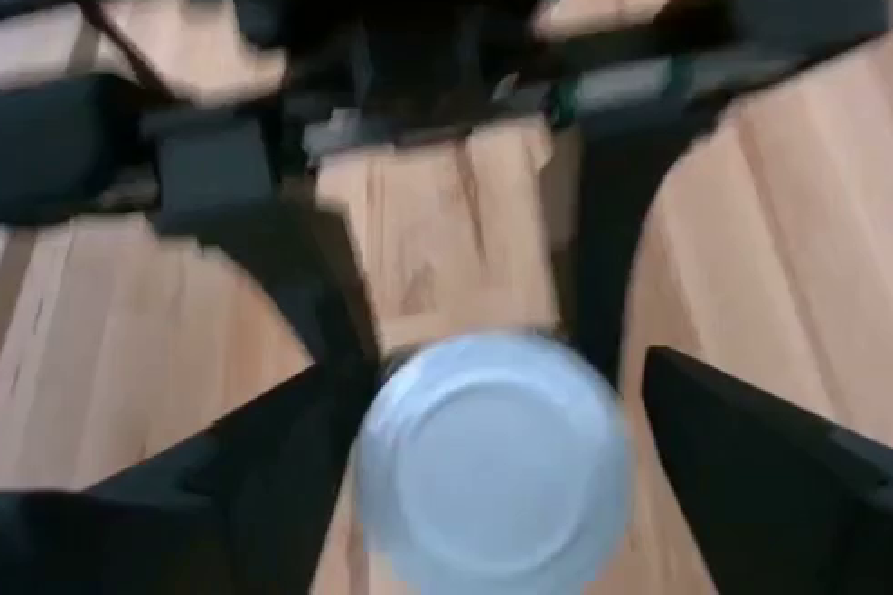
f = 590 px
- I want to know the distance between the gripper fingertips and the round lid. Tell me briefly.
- The separation between the fingertips and the round lid measures 2 cm.
